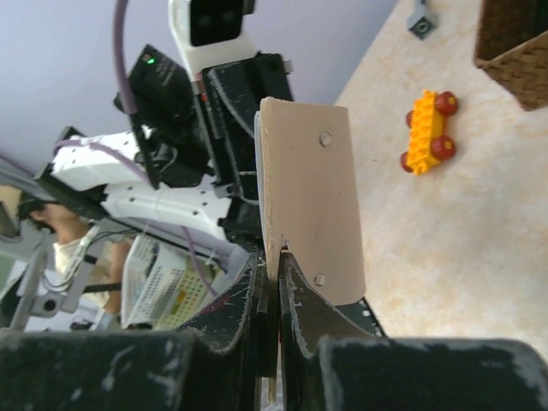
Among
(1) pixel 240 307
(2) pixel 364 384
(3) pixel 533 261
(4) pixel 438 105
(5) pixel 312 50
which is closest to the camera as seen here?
(2) pixel 364 384

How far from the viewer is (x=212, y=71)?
0.254 metres

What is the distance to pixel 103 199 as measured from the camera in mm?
562

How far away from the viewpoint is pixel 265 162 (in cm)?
13.7

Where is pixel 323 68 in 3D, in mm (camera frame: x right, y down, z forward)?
(105, -291, 787)

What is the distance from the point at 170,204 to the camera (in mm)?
552

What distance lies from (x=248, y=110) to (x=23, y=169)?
735 millimetres

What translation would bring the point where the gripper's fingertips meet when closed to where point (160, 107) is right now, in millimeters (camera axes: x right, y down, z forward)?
(-99, -107, 177)

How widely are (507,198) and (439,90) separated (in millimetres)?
210

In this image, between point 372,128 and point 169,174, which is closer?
point 169,174

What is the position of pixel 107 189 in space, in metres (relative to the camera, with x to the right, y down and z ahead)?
(-0.248, -0.024, 0.557)

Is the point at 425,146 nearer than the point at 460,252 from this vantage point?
No

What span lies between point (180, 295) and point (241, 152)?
2.589 feet

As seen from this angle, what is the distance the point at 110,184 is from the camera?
55.6 centimetres

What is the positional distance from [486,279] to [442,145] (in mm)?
158

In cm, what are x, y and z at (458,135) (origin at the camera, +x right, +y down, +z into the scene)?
(21.2, -8.0, 41.9)

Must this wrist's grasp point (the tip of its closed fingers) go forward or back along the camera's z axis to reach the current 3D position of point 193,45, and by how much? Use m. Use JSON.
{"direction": "forward", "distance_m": 0.119}

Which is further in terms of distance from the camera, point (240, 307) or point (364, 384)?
point (240, 307)

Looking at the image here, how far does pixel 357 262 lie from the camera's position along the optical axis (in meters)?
0.162

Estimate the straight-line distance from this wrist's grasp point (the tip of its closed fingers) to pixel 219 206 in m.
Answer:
0.409

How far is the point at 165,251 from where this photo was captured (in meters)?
0.953

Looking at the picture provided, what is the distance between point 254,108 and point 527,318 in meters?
0.261

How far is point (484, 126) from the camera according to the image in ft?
1.283

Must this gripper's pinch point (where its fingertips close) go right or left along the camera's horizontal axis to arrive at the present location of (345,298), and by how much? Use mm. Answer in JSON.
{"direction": "right", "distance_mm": 30}

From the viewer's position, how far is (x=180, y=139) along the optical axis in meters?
0.360

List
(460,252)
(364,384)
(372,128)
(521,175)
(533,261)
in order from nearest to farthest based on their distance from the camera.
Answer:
(364,384), (533,261), (521,175), (460,252), (372,128)
